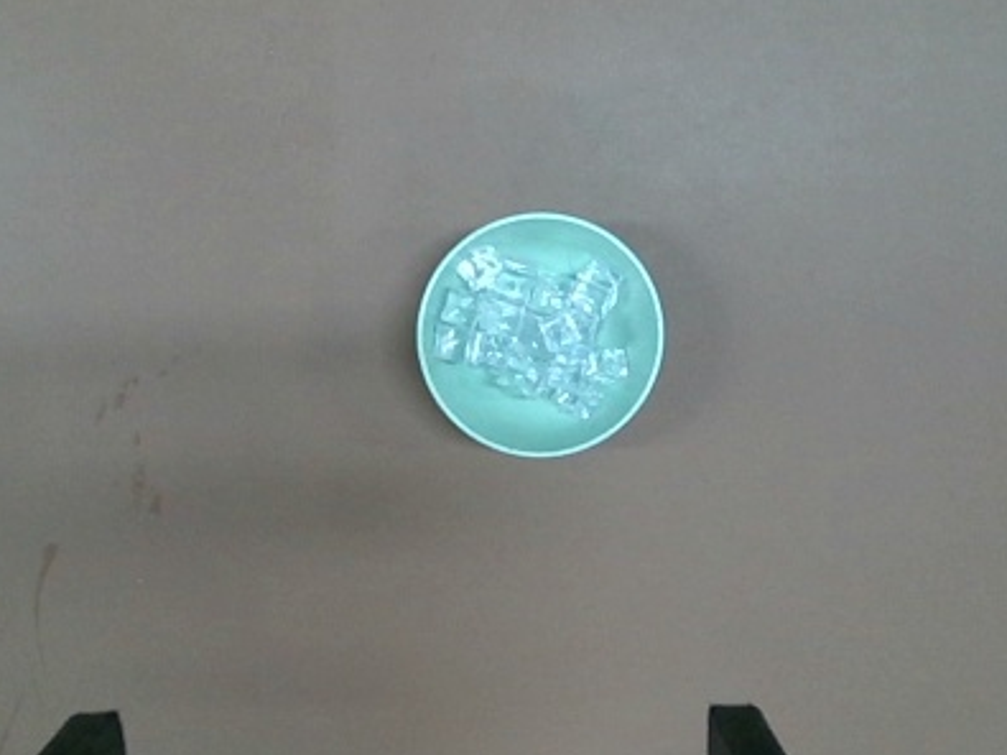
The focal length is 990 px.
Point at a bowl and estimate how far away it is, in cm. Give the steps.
Pixel: (651, 366)
Edges: (416, 335), (664, 335)
Apparent size = 664 − 416 = 248 px
Real size ≈ 13.6 cm
Distance = focal length × real size ÷ apparent size = 990 × 13.6 ÷ 248 = 54.3 cm
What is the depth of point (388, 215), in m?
0.58
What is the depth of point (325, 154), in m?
0.58
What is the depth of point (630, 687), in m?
0.62
